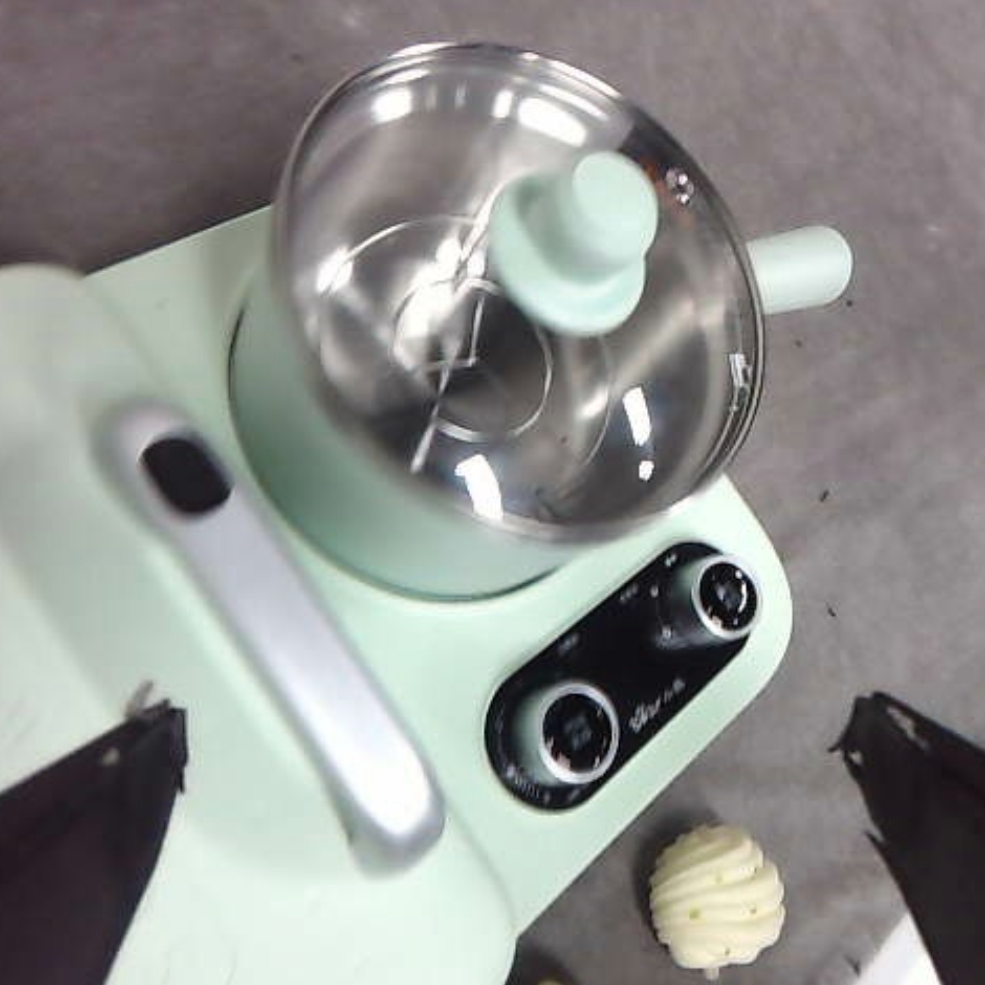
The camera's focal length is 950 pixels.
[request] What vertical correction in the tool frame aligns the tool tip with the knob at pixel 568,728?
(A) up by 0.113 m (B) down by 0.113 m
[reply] B
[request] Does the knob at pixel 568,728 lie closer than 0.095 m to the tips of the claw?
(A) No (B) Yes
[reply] A
